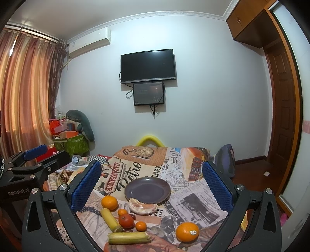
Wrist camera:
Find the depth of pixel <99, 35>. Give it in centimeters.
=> 132.1cm, roughly.
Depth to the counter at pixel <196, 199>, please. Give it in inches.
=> Its depth is about 15.4in.
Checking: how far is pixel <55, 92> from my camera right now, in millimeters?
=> It's roughly 1572mm from the lens.
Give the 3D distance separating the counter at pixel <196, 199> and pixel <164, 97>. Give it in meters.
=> Close to 1.258m.
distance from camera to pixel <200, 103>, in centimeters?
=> 146.3cm, roughly.
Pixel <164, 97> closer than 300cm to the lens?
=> Yes.
